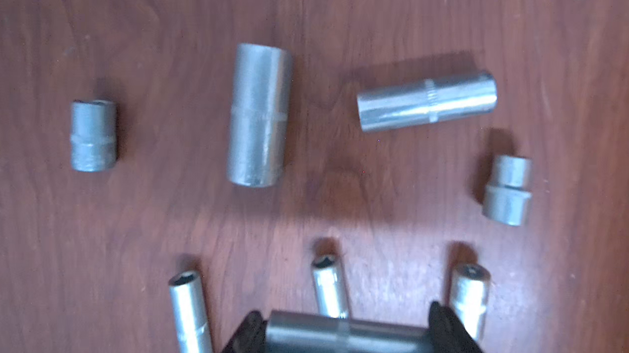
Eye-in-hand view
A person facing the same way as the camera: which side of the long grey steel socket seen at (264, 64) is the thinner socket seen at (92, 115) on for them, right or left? left
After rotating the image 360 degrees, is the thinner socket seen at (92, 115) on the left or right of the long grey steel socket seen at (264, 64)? left
